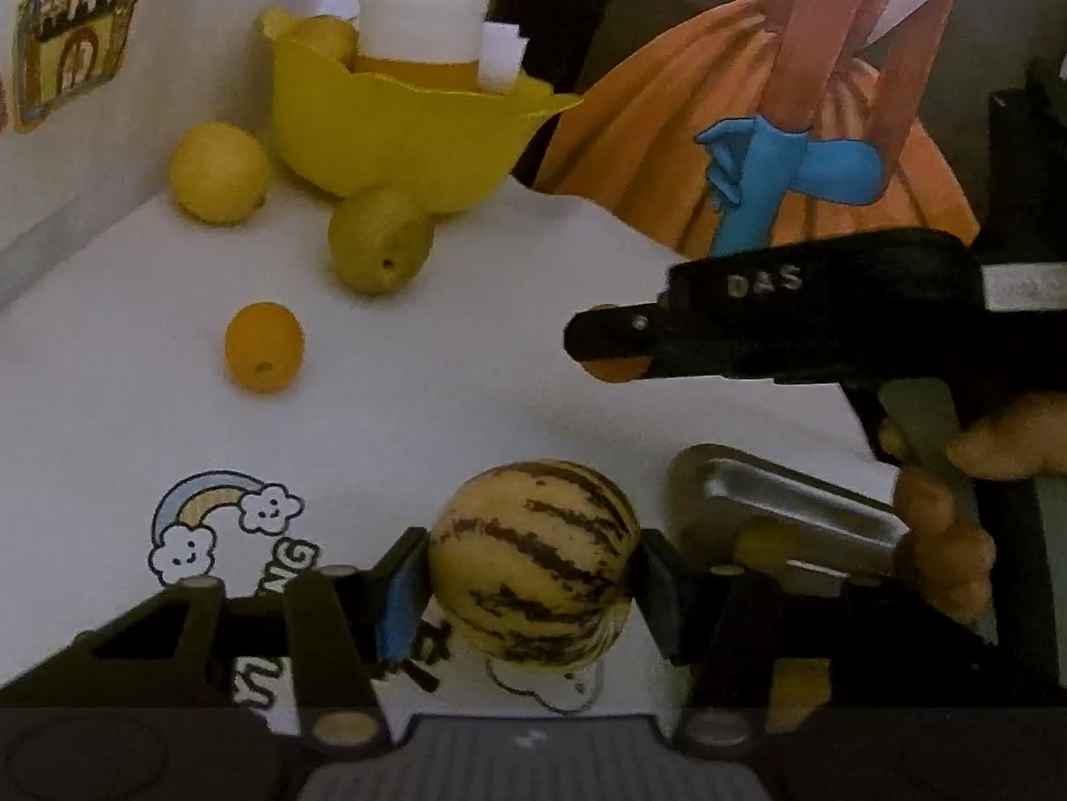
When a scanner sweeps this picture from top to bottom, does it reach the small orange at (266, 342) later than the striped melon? no
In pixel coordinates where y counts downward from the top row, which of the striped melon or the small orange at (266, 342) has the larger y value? the striped melon
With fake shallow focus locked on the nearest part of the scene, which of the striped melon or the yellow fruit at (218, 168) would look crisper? the striped melon
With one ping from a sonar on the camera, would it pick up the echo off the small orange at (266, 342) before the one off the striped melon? no
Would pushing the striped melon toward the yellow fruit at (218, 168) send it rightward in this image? no
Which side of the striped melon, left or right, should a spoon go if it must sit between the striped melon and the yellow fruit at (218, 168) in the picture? left
